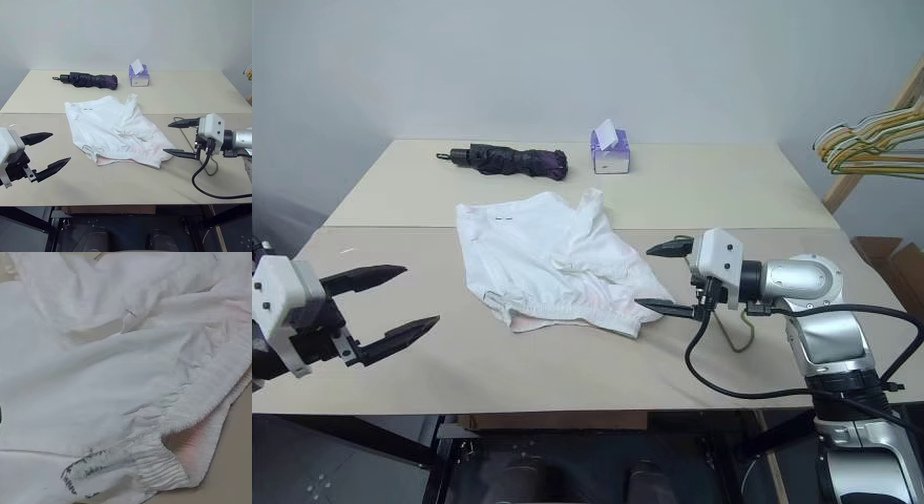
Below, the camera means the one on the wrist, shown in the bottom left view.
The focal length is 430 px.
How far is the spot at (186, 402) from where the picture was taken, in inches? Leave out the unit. 11.7
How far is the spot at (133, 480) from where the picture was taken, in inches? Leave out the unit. 10.4
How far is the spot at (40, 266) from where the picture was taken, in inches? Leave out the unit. 17.2
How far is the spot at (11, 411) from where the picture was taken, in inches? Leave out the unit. 12.8
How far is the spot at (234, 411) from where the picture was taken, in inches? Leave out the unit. 11.7
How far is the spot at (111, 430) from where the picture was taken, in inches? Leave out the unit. 11.3
